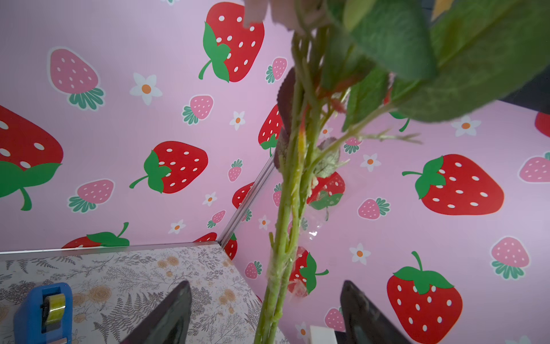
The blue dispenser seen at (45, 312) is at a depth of 313 mm.
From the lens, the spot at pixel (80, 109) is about 346 mm away.
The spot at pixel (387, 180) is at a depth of 649 mm.
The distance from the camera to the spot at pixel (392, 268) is 595 mm.
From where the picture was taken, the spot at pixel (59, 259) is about 429 mm away.
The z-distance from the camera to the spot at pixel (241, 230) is 878 mm.
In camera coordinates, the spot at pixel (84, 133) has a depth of 368 mm.
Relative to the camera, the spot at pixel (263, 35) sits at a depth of 536 mm.
